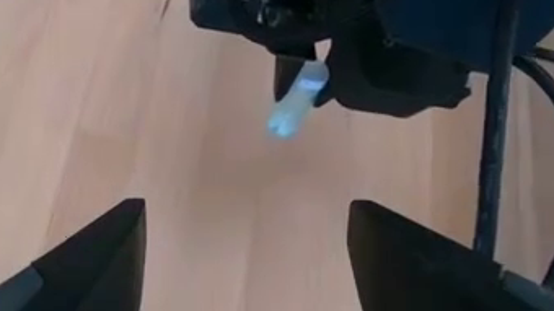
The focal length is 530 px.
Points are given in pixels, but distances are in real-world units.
(1) dist the point at [189, 160] to the point at [126, 297]? Reply in plain English.
Solution: About 30.8 centimetres.
(2) I'd like the distance from the camera to the point at [189, 160]. Reply in plain English.
Solution: About 39.1 centimetres.
(3) How far is the point at [57, 109] from the point at [80, 220]? Reply in plain English.
Solution: Estimated: 8.5 centimetres.
(4) distance camera the point at [426, 251]
Reply in plain English.
Solution: The depth is 8.6 centimetres.
